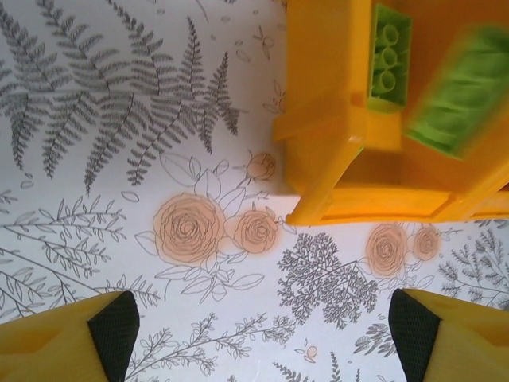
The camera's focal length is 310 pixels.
What's the remaining forward stroke to the lime green lego at column 391, row 29? (Unit: inches) Roughly is fine. Write numbers in words.
Six inches
Estimate the sideways and vertical offset of the lime green lego at column 391, row 29 from the gripper's line of sight. (Unit: inches) Roughly is fine. Write numbers in words.
Right three inches, up three inches
